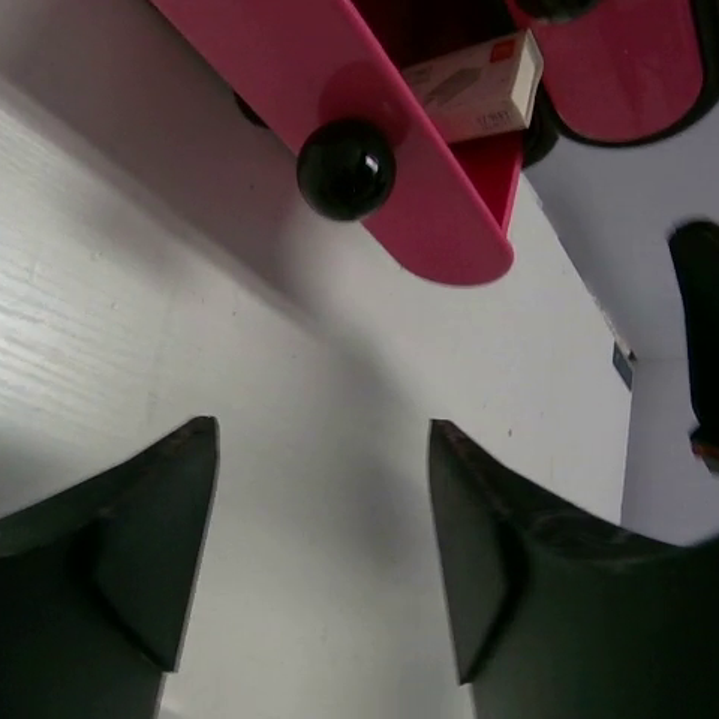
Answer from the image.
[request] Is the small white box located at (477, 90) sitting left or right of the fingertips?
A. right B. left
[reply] A
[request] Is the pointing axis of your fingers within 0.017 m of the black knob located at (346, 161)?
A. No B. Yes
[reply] A
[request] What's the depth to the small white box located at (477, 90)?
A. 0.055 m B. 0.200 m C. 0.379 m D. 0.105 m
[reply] B
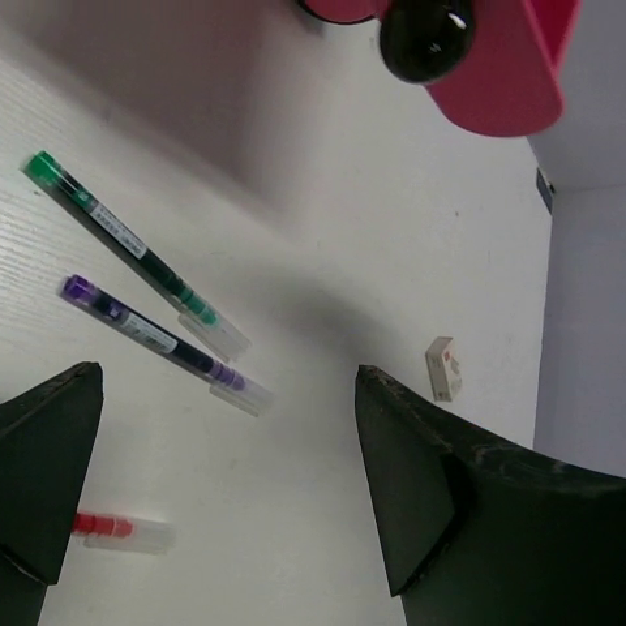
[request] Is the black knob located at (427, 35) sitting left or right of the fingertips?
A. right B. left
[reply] A
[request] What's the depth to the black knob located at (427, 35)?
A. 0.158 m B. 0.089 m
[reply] A
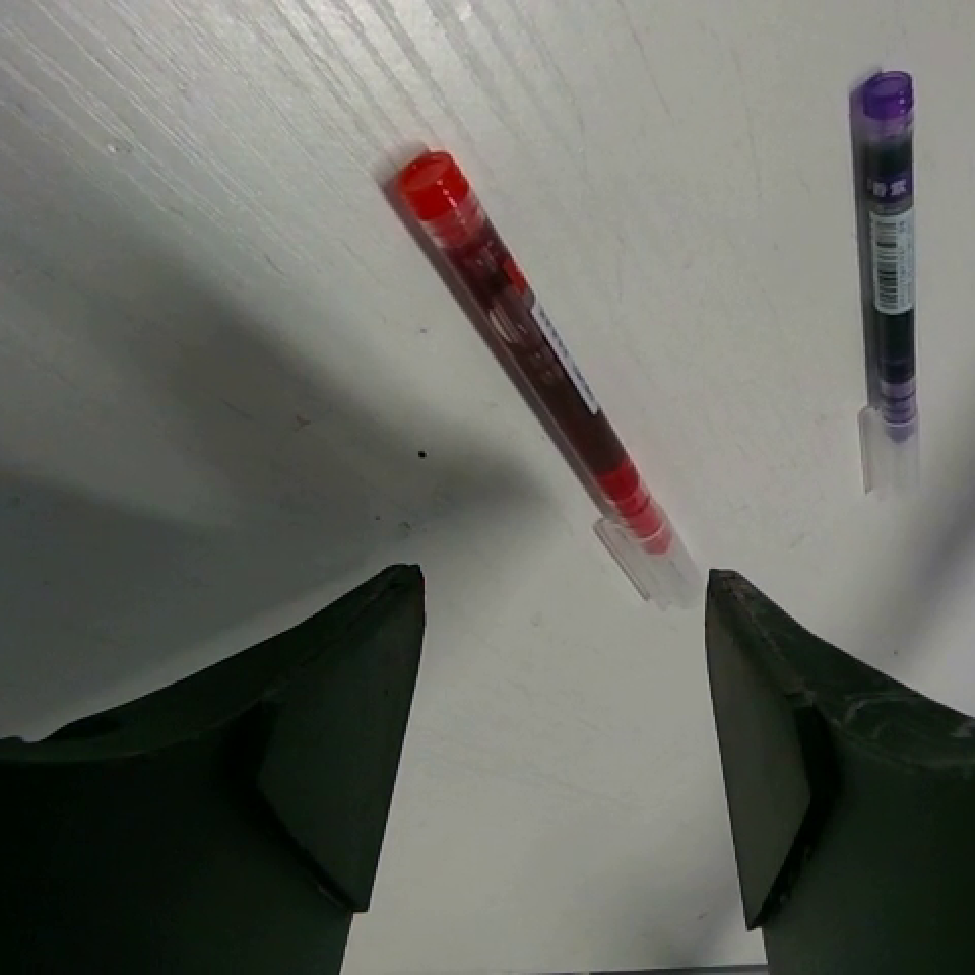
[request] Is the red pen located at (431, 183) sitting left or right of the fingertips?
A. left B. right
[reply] A
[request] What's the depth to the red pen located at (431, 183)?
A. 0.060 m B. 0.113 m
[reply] B
